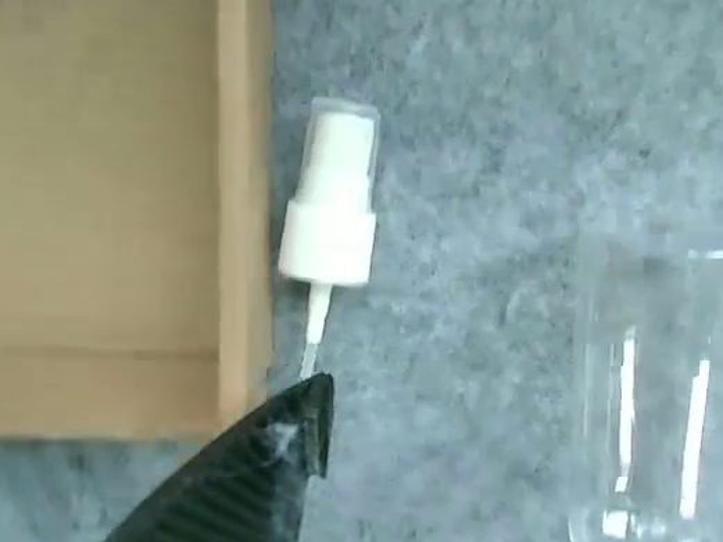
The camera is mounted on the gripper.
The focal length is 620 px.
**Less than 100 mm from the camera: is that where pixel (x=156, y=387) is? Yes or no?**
No

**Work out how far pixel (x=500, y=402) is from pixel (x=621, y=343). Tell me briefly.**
distance from pixel (x=500, y=402) to pixel (x=621, y=343) is roughly 37 mm

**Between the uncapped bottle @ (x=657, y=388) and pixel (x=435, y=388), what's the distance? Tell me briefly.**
A string stretched from the uncapped bottle @ (x=657, y=388) to pixel (x=435, y=388) would measure 62 mm.

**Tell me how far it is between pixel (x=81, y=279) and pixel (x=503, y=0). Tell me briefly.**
The actual distance between pixel (x=81, y=279) and pixel (x=503, y=0) is close to 131 mm.

